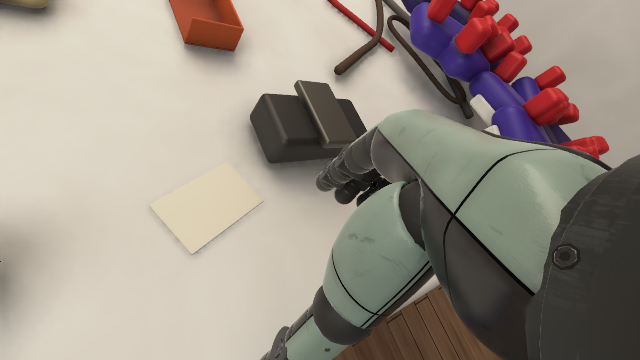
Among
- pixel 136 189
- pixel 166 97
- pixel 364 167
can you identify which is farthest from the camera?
pixel 166 97

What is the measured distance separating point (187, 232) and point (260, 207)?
0.249 feet

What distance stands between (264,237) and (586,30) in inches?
59.91

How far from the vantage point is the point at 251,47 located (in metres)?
0.45

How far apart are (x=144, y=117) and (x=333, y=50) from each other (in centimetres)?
36.8

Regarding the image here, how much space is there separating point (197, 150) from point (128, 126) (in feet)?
0.20

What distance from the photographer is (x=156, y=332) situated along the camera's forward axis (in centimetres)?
22.4

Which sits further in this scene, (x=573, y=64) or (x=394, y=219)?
(x=573, y=64)

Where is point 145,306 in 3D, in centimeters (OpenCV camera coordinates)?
(-12.5, 9.0, 22.8)

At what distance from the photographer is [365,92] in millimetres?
553

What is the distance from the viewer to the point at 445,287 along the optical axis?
7.4cm

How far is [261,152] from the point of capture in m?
0.36

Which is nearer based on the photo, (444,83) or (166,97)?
(166,97)

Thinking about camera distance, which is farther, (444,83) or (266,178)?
(444,83)

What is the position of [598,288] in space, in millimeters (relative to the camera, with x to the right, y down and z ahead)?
(34, 13, 39)

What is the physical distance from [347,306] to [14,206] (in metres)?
0.25

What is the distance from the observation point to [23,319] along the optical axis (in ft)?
0.63

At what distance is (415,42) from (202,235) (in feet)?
1.75

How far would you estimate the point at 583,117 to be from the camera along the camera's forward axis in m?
1.24

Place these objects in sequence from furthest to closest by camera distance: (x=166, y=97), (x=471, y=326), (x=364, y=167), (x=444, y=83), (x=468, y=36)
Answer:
1. (x=444, y=83)
2. (x=468, y=36)
3. (x=166, y=97)
4. (x=364, y=167)
5. (x=471, y=326)

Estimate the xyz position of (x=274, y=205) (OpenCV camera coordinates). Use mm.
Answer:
(-47, 27, 332)

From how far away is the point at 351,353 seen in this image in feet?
3.67

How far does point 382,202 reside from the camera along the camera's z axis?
0.09m
